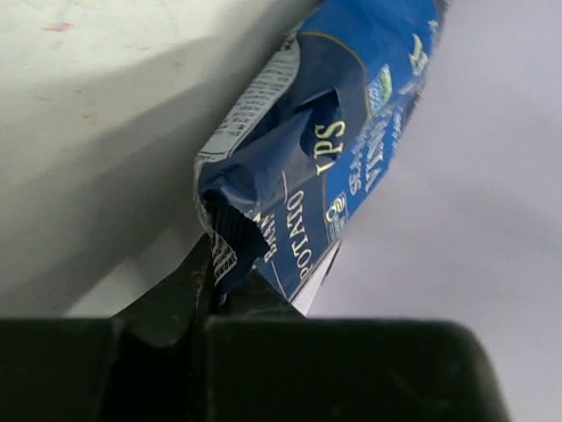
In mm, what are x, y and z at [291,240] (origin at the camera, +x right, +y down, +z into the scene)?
(4, 12, 188)

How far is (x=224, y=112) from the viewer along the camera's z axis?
0.150 meters

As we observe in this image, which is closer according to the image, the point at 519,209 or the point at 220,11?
the point at 220,11

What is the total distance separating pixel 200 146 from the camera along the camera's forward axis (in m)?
0.146

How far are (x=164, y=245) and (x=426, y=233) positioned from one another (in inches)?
18.50

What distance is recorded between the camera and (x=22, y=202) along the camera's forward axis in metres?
0.088

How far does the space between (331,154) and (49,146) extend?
0.089m

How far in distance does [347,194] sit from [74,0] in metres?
0.161

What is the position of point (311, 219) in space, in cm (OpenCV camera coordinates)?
(1.3, 0.4, 19.7)

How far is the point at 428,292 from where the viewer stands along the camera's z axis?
616 millimetres

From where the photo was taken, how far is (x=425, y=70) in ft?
0.616

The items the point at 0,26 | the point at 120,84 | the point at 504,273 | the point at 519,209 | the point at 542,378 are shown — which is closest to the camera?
the point at 0,26

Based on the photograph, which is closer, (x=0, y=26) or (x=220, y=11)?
(x=0, y=26)

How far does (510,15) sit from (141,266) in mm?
434

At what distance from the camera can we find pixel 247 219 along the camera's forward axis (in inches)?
4.38

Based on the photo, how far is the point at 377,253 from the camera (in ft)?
2.040

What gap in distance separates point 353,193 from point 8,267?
0.165m

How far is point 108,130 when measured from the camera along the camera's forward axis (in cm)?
10.2

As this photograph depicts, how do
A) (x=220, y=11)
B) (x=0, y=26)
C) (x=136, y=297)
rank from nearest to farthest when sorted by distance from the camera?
(x=0, y=26)
(x=220, y=11)
(x=136, y=297)

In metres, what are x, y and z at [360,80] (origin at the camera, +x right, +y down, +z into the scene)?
(0.025, -0.041, 0.143)

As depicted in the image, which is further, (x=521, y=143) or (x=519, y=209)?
(x=519, y=209)

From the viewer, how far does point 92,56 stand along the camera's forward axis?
0.087m

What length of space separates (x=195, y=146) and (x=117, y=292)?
5.4 cm
